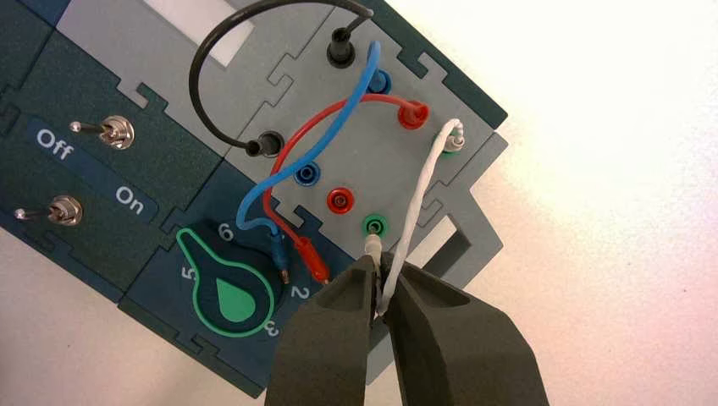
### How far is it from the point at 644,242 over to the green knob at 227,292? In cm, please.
Around 31.5 centimeters

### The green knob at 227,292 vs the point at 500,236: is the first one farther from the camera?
No

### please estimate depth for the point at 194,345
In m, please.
Around 0.209 meters

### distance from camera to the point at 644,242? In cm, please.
Around 28.7 centimeters

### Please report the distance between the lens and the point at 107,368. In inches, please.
Around 12.3 inches

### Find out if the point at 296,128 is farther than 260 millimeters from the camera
No

